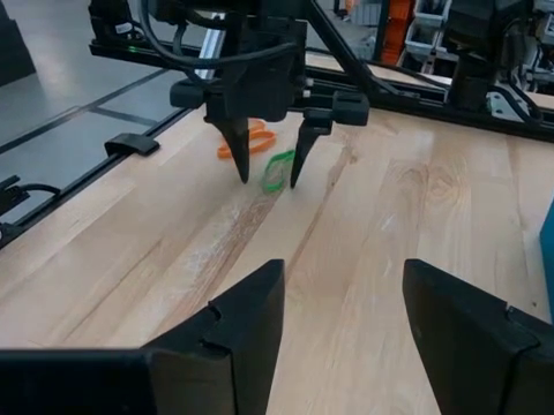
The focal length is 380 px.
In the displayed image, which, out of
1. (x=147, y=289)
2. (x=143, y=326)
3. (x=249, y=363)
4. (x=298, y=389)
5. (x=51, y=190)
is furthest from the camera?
(x=51, y=190)

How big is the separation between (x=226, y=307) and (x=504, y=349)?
50 millimetres

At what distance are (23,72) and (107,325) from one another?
10.470ft

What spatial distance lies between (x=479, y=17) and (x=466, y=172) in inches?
7.09

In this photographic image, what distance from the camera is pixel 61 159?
6.414 feet

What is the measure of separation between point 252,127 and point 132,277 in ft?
0.841

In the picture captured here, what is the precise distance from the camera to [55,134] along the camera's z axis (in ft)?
7.098

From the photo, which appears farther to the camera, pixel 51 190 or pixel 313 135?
pixel 51 190

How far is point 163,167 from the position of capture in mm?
419

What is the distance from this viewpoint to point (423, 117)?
0.520 m

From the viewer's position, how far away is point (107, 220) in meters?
0.352

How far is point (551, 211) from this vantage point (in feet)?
1.016

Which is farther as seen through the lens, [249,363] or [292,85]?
[292,85]

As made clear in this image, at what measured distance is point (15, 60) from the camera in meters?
2.713

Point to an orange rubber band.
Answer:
(255, 134)

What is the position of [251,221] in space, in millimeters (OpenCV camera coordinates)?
(-23, 13, 351)

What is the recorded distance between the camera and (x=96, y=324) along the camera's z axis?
0.269m

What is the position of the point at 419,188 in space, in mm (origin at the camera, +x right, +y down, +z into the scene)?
(154, -20, 393)
